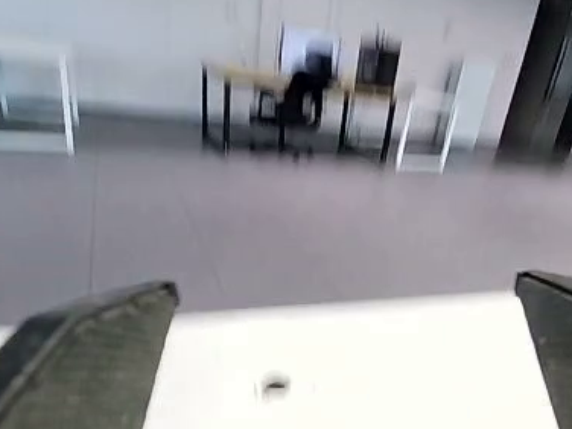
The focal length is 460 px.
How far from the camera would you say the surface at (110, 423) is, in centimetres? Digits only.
7.1
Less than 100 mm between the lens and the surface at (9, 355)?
Yes
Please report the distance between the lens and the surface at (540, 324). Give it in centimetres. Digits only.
8.6
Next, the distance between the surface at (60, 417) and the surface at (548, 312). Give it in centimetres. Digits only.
8.3
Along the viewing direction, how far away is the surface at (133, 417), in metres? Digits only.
0.078
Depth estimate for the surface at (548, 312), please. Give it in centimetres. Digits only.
8.3
